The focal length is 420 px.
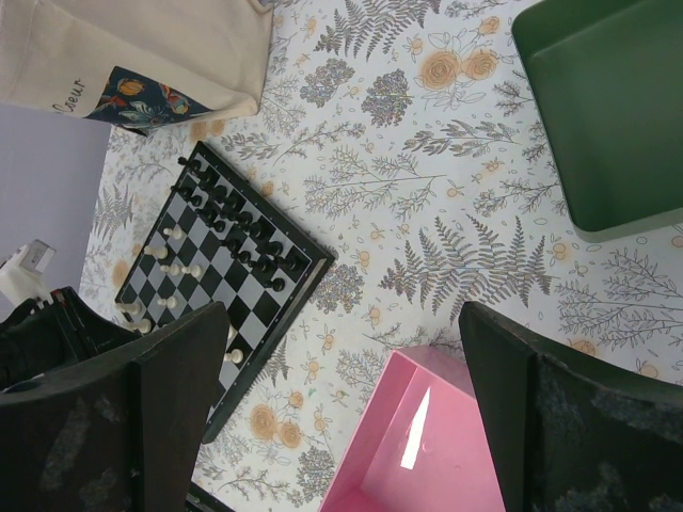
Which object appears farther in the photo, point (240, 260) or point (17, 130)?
point (17, 130)

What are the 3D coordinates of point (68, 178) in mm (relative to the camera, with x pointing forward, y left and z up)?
(730, 489, 145)

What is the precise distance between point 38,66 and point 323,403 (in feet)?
1.449

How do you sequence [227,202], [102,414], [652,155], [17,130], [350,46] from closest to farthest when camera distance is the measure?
[102,414], [652,155], [350,46], [227,202], [17,130]

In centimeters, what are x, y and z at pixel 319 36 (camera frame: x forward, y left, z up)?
(50.0, 3.1, 26.9)

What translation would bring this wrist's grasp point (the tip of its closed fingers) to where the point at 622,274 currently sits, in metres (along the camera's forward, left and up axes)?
(0.165, -0.212, 0.009)

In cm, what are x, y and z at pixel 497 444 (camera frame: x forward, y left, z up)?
(11.5, -4.2, -5.1)

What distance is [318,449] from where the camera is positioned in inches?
17.22

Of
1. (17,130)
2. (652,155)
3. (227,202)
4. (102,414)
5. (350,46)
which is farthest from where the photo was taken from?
(17,130)

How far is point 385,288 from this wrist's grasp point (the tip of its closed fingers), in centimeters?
27.2

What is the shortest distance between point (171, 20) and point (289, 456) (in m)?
0.488

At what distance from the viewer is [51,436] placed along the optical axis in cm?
6.3

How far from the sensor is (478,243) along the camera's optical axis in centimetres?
37.4

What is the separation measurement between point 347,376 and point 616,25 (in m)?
0.388

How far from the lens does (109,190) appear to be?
70.8cm

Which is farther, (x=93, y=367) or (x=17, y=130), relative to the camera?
(x=17, y=130)

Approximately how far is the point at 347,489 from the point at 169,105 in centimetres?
48.5

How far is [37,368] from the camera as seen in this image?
1.374 ft

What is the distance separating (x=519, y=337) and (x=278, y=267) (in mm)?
386

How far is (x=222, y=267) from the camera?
0.517 m

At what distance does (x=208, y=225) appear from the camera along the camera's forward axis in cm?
53.6

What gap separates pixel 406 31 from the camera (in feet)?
1.435

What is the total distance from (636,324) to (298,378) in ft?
1.050

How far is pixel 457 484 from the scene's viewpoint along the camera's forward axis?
0.357 meters

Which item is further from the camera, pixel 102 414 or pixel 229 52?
pixel 229 52

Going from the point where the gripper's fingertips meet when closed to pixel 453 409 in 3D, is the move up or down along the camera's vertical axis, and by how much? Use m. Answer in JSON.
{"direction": "down", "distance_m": 0.111}

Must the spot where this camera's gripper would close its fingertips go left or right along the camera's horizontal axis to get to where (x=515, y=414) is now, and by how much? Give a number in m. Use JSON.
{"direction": "right", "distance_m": 0.044}
